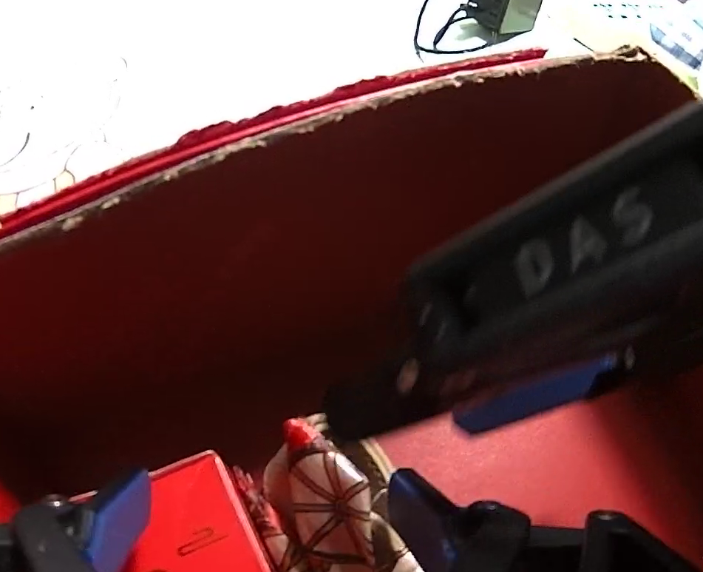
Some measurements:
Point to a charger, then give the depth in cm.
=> column 505, row 4, 39 centimeters
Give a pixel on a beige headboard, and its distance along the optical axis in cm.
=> No beige headboard in view
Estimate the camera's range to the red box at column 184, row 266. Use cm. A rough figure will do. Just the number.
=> 16
